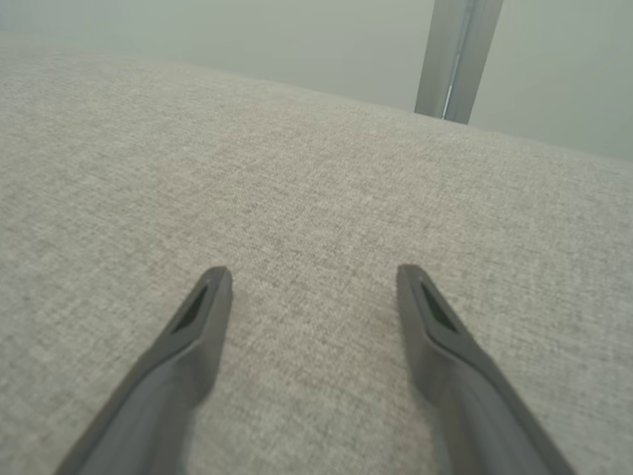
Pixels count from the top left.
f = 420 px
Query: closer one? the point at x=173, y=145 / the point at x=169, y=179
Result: point at x=169, y=179
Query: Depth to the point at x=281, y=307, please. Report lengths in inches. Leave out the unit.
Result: 4.0
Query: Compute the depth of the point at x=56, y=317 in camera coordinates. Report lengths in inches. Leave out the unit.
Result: 3.7
